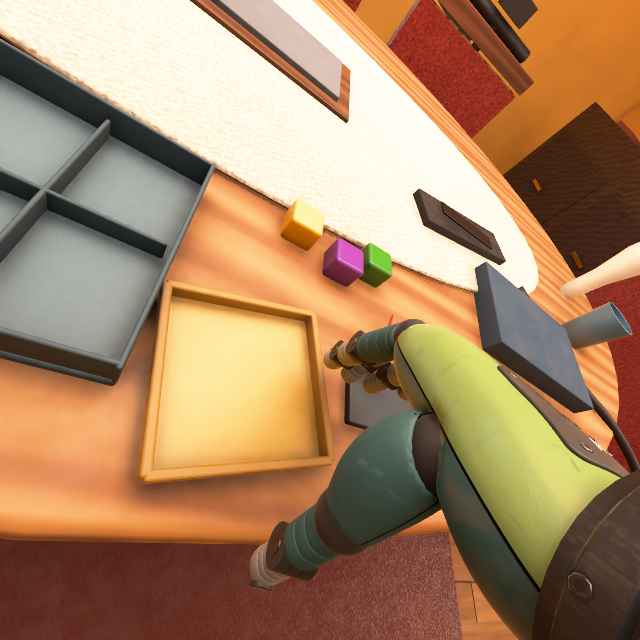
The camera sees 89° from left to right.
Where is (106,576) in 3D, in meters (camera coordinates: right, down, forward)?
(-0.428, 0.514, 0.648)

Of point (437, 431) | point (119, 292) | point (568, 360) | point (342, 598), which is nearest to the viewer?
point (437, 431)

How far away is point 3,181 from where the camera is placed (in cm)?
17.7

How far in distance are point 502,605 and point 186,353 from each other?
18.5cm

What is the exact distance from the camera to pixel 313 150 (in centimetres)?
40.1

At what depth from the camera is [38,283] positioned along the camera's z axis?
0.173m

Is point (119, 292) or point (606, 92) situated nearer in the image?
point (119, 292)

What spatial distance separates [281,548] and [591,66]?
3.616 m

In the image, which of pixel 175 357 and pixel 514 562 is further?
pixel 175 357

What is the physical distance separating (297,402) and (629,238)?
2.091 m

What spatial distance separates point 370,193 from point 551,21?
9.788 feet

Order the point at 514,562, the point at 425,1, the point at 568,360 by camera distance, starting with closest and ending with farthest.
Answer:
1. the point at 514,562
2. the point at 568,360
3. the point at 425,1

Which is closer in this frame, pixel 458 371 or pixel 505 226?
pixel 458 371

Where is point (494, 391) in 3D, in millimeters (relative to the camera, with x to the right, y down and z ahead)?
(48, 19, 88)

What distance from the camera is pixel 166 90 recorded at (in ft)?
0.972

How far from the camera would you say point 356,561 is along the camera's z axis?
0.948 m

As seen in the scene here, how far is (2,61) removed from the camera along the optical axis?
206 mm

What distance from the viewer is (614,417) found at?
613 millimetres

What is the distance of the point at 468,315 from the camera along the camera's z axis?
0.457 m

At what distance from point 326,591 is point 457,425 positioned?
105.0cm

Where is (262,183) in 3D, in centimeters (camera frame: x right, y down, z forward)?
(-5.6, -13.3, 31.5)

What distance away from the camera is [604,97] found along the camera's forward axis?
254.2 cm

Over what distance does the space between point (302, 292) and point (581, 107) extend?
3.571m
